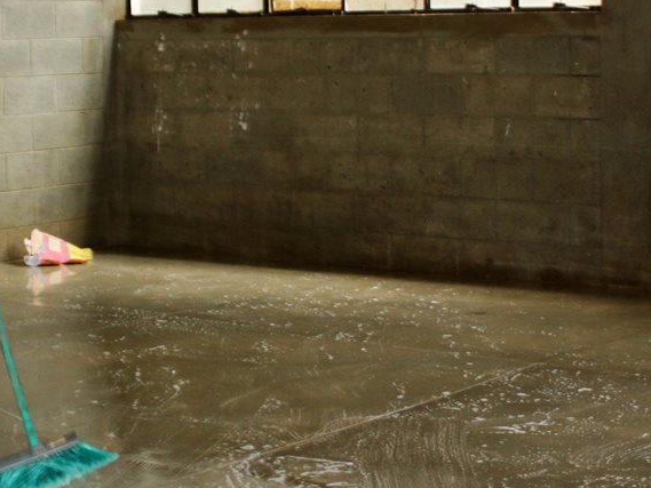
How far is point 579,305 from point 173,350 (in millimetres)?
2035

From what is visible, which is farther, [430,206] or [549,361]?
[430,206]

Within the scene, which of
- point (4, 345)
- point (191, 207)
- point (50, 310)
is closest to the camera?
point (4, 345)

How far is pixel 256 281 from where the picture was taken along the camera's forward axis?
8053mm

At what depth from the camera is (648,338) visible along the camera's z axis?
6535 millimetres

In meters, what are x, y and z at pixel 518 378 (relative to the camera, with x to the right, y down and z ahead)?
(0.70, 0.49, 5.81)

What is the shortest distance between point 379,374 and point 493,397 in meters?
0.53

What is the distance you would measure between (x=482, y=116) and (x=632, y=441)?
130 inches

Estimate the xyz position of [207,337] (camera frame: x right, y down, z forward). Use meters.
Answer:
(-0.49, 0.39, 6.56)

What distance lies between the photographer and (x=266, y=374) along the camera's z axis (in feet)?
19.3

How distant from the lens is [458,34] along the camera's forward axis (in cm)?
802

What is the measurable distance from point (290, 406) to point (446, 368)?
82 cm

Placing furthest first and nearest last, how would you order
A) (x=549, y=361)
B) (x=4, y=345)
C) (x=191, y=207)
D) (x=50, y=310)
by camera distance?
(x=191, y=207)
(x=50, y=310)
(x=549, y=361)
(x=4, y=345)

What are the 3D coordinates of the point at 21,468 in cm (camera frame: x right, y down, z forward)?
(-80, 59, 409)

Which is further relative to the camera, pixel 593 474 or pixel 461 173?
pixel 461 173

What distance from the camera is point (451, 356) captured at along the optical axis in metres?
6.21

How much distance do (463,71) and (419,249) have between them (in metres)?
0.97

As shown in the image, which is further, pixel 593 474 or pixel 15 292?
pixel 15 292

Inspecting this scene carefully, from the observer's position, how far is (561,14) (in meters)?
7.72

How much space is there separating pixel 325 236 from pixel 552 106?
150cm

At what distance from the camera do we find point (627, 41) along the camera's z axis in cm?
755

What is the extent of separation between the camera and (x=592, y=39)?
764 cm

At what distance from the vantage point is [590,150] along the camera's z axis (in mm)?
7721
